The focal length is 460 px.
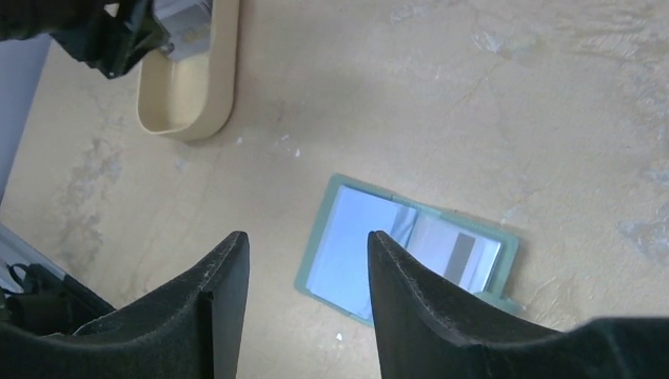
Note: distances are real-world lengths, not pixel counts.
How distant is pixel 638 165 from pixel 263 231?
11.55 inches

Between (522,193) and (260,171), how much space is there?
23.0 cm

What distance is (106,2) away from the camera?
331 mm

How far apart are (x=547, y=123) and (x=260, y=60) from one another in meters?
0.27

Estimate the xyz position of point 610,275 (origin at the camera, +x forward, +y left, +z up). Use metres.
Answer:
(0.296, -0.174, -0.054)

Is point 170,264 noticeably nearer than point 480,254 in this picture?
No

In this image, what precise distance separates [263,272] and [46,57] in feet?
1.64

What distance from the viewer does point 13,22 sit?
0.28 metres

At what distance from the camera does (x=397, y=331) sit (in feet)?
0.32

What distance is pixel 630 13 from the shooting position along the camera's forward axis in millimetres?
312

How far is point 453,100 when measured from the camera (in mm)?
359

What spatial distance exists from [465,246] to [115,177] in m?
0.41

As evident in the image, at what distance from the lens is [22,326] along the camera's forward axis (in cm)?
46.1

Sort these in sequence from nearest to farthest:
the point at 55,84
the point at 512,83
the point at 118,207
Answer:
the point at 512,83 → the point at 118,207 → the point at 55,84

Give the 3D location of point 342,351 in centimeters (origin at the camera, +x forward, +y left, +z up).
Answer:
(37.2, -0.6, -13.2)

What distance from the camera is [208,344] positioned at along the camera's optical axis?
88mm

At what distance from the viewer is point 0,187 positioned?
2.288ft

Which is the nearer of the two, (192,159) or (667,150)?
(667,150)

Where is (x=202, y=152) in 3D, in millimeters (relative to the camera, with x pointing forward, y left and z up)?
(474, 139, 39)

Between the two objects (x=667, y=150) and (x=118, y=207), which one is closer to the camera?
(x=667, y=150)

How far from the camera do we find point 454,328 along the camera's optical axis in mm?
71

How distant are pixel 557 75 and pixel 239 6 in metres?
0.32

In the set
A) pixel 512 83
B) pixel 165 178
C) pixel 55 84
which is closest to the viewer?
pixel 512 83
